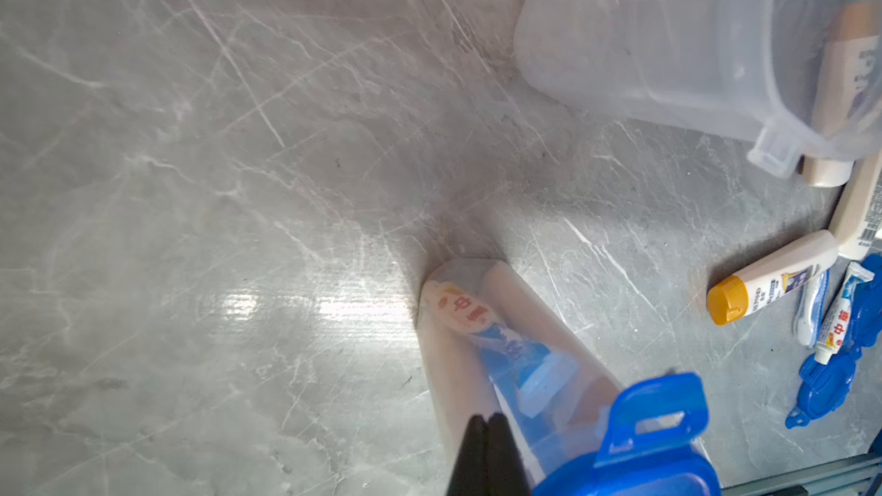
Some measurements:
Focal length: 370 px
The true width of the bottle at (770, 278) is 0.034 m.
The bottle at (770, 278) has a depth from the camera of 0.304 m.
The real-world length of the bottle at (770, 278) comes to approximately 0.123 m.
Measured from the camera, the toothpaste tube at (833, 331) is 0.391 m away.
